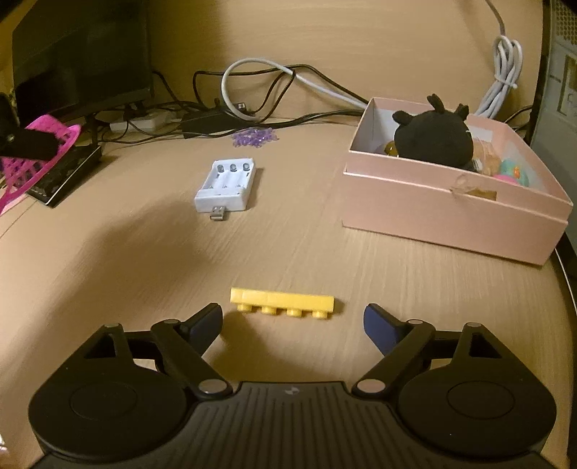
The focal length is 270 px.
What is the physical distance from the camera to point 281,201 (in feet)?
0.81

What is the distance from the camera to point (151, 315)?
166mm

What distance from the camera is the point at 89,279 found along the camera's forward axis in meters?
0.19

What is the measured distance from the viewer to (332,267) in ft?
0.61

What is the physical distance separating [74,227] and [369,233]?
322 mm

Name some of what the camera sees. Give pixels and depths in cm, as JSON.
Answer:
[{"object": "yellow brick", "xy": [282, 302], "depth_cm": 16.0}, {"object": "desk", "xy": [144, 260], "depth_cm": 20.3}]

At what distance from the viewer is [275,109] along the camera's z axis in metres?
0.42

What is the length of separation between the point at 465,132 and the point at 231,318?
0.26 meters

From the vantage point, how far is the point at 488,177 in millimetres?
144

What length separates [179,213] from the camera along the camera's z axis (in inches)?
9.65

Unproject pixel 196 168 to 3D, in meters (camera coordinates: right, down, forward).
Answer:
(-0.115, -0.092, 0.314)

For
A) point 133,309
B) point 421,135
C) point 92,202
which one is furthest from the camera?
point 92,202

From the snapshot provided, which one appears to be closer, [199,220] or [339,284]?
[339,284]

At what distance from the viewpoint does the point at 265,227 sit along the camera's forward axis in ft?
0.72

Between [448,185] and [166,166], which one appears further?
[166,166]

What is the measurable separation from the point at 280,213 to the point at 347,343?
12.7cm

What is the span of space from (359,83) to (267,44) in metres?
0.16

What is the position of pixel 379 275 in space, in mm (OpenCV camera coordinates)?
(61, 22, 178)
